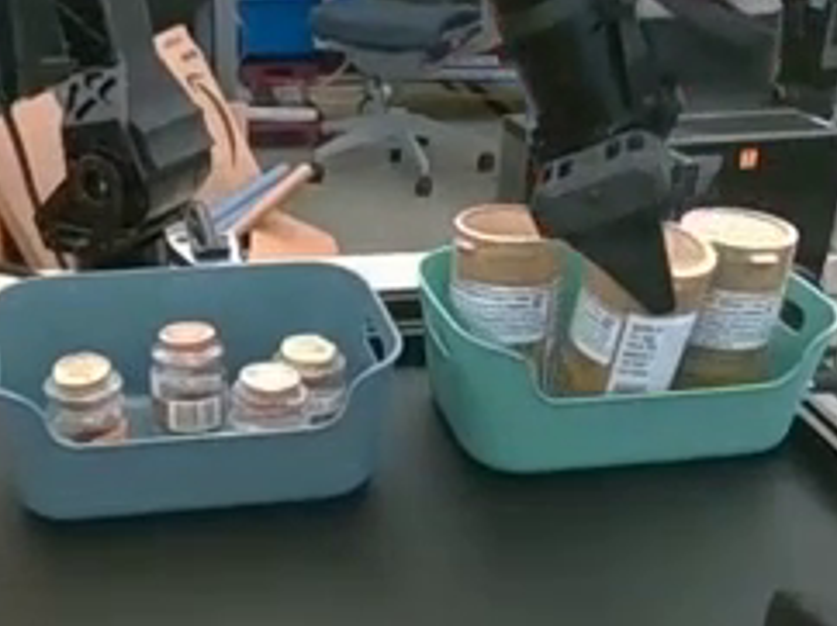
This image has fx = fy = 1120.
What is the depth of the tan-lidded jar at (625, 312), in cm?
56.0
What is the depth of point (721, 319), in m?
0.577
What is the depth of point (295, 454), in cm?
54.0
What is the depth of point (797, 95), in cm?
379.8
